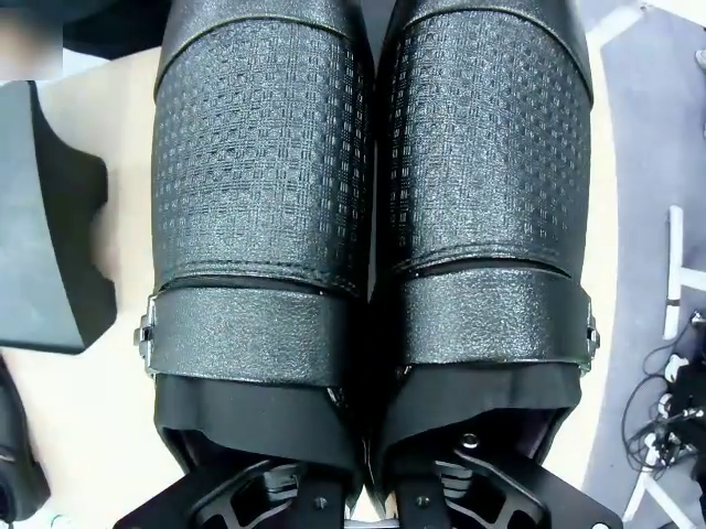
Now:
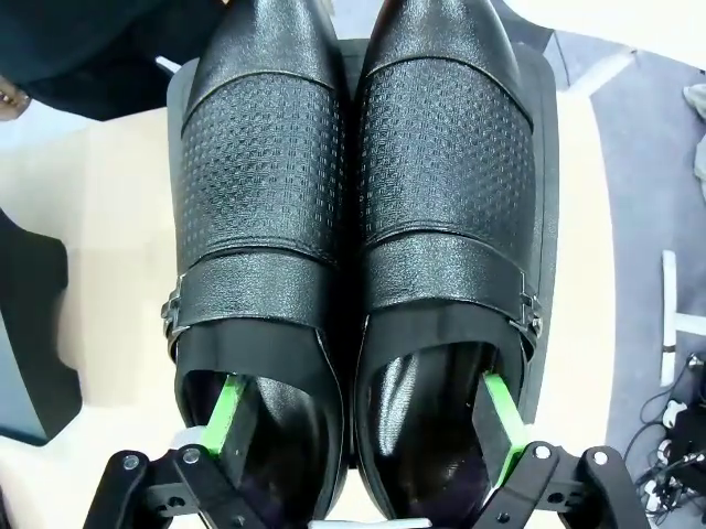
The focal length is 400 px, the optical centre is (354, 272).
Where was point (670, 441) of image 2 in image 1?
[670, 395]
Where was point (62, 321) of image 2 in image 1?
[99, 236]
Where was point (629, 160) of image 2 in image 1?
[639, 114]
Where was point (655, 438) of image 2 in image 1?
[657, 391]
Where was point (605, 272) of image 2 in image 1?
[607, 193]
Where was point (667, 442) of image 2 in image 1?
[668, 396]
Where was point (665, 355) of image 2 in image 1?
[669, 308]
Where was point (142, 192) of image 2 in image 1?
hidden
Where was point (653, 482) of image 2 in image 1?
[653, 435]
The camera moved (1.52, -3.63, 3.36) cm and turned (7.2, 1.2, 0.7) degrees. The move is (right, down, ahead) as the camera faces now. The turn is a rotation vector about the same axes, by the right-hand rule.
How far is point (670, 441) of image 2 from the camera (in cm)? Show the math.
In image 1: (670, 395)
Lens distortion: too large to triangulate
Depth by eye ≈ 106.9 cm
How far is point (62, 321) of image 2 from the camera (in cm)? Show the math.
In image 1: (99, 236)
Lens distortion: too large to triangulate
Depth by eye ≈ 31.0 cm
